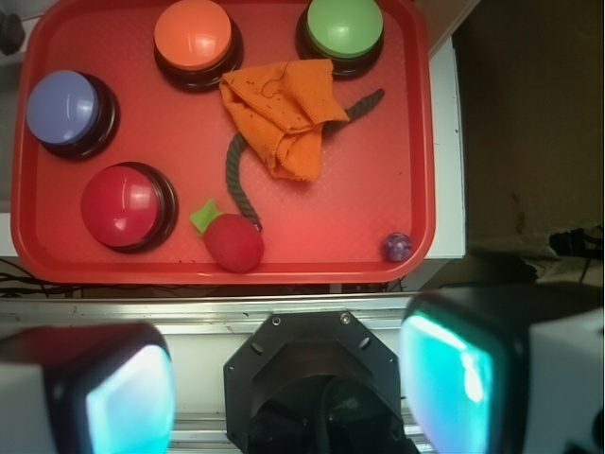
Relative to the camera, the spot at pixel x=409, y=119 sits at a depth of 30.2 cm.
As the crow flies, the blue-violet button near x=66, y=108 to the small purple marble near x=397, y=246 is 33.5 cm.
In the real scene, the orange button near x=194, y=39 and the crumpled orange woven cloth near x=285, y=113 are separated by 11.1 cm, point to point.
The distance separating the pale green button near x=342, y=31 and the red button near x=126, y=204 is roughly 24.5 cm.
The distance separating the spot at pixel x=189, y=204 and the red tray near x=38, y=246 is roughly 16.5 cm.
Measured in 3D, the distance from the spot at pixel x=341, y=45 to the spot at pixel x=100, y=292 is 32.7 cm.
